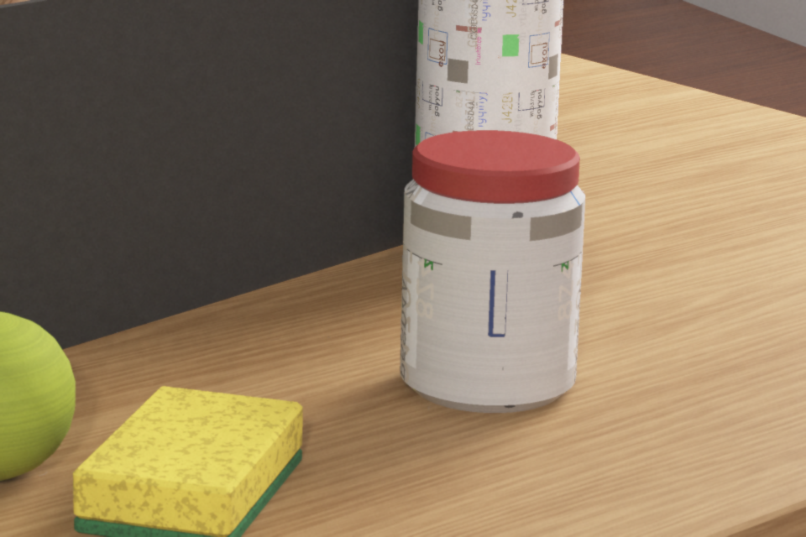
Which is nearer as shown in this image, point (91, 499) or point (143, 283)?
point (91, 499)

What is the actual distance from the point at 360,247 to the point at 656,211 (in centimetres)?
20.1

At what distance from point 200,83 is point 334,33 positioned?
0.316 ft

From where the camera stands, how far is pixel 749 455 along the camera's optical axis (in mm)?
1011

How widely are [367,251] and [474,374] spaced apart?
24.2 cm

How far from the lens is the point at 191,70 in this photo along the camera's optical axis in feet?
3.74

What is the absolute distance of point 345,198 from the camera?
4.088ft

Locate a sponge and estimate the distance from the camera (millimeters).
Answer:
(189,466), 914 millimeters

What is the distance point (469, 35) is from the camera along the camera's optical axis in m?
1.20

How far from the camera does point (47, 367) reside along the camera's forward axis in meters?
0.94

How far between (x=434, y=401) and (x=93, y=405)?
153 mm

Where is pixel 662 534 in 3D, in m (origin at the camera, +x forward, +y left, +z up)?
(0.929, -0.103, -0.106)

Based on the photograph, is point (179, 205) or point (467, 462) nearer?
point (467, 462)

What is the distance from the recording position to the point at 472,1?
119.6 centimetres

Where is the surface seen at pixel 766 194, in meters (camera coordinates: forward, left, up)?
(1.408, -0.220, 0.045)

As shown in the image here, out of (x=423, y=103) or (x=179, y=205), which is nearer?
(x=179, y=205)

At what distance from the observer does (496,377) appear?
1.04 meters

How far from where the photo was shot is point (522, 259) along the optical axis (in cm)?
102.4
